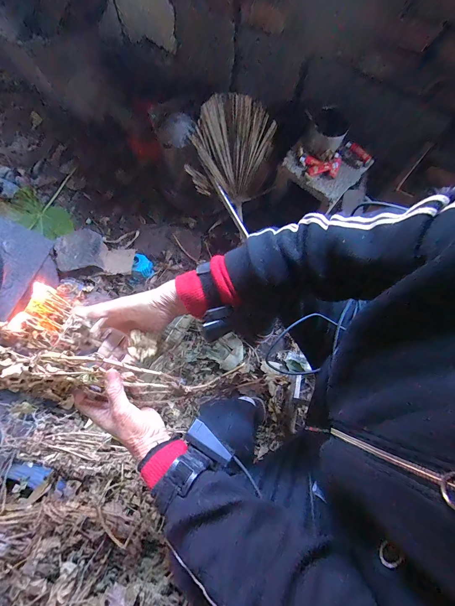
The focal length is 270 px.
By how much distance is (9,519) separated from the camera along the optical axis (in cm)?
50.9

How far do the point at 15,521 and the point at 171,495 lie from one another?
0.425 metres

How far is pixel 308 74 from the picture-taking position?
760 mm

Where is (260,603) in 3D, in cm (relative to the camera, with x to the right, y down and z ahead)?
(3.1, 28.3, 25.7)

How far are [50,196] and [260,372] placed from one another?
963 mm

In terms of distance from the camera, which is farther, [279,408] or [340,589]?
[279,408]

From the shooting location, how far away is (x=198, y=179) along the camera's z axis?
0.760 m

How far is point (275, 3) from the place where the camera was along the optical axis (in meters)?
0.630

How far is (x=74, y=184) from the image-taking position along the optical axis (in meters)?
0.993

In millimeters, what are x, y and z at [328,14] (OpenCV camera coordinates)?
(224, -637, 604)

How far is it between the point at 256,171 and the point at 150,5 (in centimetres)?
55.1

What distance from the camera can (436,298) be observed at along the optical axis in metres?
0.200

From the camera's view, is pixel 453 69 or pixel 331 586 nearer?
pixel 331 586

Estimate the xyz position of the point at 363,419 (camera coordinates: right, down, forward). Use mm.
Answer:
(120, 103, 243)

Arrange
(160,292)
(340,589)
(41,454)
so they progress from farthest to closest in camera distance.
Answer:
(41,454) > (160,292) > (340,589)

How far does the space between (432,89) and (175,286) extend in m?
0.811

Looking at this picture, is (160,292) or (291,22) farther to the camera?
(291,22)

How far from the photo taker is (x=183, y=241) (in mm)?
905

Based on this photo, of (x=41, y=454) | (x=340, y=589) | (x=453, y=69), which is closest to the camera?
(x=340, y=589)

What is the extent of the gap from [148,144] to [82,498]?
102.8 centimetres

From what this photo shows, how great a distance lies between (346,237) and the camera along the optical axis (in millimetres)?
292

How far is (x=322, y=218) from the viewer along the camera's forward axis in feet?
1.090

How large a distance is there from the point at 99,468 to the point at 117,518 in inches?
4.21
